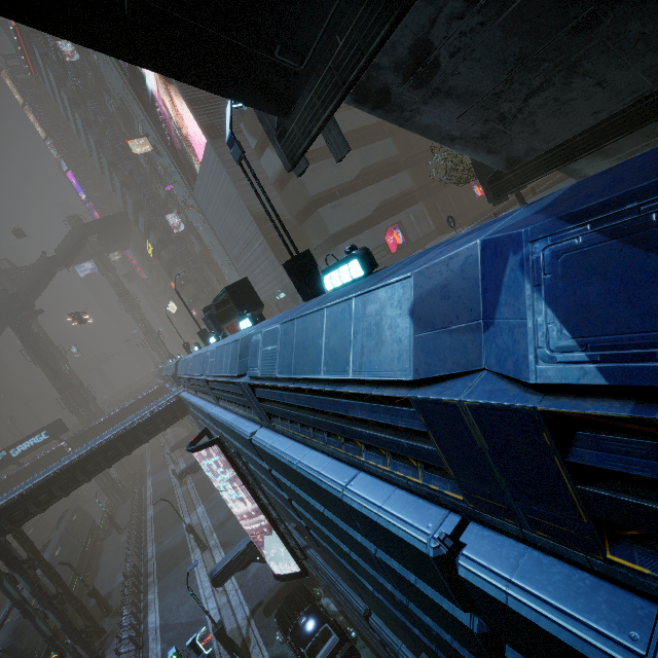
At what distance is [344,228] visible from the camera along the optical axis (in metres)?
26.3

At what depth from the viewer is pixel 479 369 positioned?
2.44 m

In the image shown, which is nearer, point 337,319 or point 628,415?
point 628,415

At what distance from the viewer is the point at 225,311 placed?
57.6 ft

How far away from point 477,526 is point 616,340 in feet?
6.93

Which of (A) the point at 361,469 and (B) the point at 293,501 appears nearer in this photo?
(A) the point at 361,469

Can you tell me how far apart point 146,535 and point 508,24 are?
44.8 metres

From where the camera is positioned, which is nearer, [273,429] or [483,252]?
[483,252]

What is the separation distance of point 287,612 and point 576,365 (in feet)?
63.4

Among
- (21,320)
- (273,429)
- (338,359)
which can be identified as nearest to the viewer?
(338,359)

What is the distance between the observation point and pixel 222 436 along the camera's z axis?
540 inches

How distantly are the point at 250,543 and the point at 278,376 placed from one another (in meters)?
14.8

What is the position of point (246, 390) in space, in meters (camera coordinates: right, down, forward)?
(-1.87, 1.38, 7.43)

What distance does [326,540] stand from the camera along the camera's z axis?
7.00 meters

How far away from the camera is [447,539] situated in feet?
9.67

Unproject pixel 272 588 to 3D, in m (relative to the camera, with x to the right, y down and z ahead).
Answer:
(-3.29, 15.23, 19.30)

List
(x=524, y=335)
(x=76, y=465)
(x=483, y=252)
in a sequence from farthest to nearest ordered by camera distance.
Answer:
1. (x=76, y=465)
2. (x=483, y=252)
3. (x=524, y=335)

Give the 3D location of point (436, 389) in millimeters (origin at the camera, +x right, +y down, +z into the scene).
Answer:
(830, 465, 2541)

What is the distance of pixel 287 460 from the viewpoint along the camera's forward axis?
5.92m

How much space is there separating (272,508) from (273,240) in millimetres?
19815

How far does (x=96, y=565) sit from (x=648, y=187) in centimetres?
4797

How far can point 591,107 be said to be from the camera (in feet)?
24.6

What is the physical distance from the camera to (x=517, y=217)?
8.43 ft
